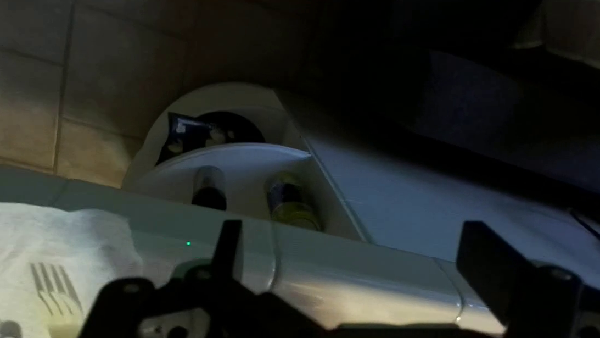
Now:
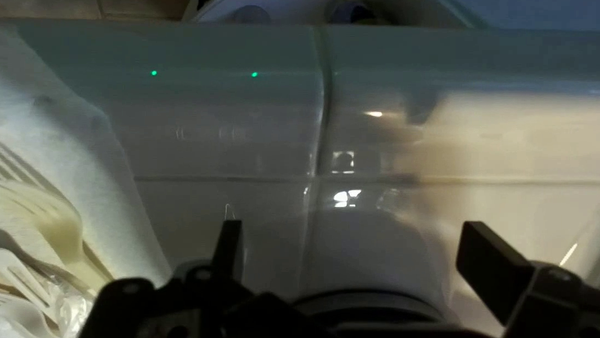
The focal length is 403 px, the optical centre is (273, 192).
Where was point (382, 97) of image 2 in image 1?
[305, 278]
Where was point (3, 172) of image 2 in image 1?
[48, 284]
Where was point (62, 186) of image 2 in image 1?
[85, 299]
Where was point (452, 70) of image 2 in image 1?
[343, 269]
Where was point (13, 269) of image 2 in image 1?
out of view
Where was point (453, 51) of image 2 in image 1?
[345, 256]
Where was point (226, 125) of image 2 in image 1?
hidden
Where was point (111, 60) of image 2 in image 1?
[155, 230]
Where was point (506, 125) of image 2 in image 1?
[369, 304]
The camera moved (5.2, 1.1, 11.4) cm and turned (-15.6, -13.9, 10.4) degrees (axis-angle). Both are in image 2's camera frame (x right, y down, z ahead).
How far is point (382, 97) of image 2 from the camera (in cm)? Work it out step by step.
Same point in image 1: (305, 278)
Lens distortion: small
Corrected for the turn = (305, 278) rotated by (15.6, 13.9, -10.4) degrees = (412, 152)
Parallax in y = 152 - 97 = 55 px
Pixels from centre = 152 - 192 = -40 px
Depth = (focal length * move down - pixels from centre * move ahead) / parallax = (403 * 1.1 - (-40) * 11.4) / 55 = (443.3 - (-456)) / 55 = 899.3 / 55 = 16.4 cm
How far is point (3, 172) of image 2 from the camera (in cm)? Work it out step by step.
Same point in image 1: (48, 284)
Lens distortion: small
Corrected for the turn = (48, 284) rotated by (15.6, 13.9, -10.4) degrees = (176, 196)
Parallax in x = 176 - 3 = 173 px
Pixels from centre = 176 - 273 = -97 px
Depth = (focal length * move right - pixels from centre * move ahead) / parallax = (403 * 5.2 - (-97) * 11.4) / 173 = (2095.6 - (-1105.8)) / 173 = 3201.4 / 173 = 18.5 cm
